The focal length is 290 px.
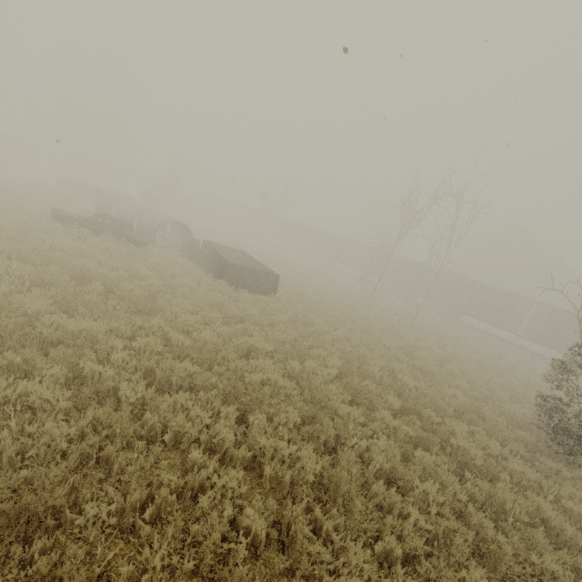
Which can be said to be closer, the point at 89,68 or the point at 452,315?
the point at 452,315

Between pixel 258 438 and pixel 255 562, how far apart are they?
1540 mm

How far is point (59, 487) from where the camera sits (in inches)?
132

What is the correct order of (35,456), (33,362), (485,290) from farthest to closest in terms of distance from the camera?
(485,290), (33,362), (35,456)

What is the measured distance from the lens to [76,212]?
1814 centimetres

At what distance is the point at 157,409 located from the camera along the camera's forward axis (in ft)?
16.5

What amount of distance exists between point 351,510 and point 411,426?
3.85 metres

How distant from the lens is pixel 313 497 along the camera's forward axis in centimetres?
450

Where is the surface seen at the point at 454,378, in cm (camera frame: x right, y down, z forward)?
(660, 355, 1177)

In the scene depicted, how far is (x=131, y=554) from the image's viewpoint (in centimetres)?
317

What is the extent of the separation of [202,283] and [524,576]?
11899mm

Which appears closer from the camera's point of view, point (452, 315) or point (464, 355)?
point (464, 355)

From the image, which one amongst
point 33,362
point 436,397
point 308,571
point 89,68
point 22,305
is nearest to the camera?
point 308,571

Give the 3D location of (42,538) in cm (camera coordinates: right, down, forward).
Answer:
(-236, 235, 276)

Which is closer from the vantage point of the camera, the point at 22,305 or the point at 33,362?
the point at 33,362

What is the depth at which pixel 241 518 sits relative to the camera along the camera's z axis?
144 inches

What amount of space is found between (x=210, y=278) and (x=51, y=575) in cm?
1169

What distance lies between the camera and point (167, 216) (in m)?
18.5

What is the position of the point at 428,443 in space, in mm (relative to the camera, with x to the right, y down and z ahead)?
(3268, 3613, 6902)

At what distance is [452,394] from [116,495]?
997cm

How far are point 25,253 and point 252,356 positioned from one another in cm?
755

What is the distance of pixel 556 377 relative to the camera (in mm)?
8703
